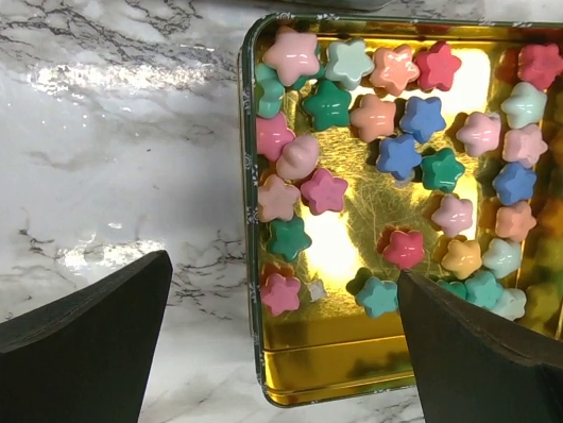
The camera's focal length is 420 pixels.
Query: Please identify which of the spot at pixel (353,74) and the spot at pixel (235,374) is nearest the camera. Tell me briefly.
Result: The spot at pixel (353,74) is closest.
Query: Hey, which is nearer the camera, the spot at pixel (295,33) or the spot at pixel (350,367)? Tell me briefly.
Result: The spot at pixel (295,33) is the nearer one.
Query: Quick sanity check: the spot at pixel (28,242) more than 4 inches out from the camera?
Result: Yes.
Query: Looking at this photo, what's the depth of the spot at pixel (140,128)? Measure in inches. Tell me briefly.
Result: Around 8.0 inches.
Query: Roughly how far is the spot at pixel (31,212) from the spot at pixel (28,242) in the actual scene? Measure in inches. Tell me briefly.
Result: roughly 0.6 inches
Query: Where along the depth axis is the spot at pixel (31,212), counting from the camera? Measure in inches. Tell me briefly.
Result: That's 8.0 inches.
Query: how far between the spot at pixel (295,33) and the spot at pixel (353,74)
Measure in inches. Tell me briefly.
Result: That's roughly 1.4 inches.
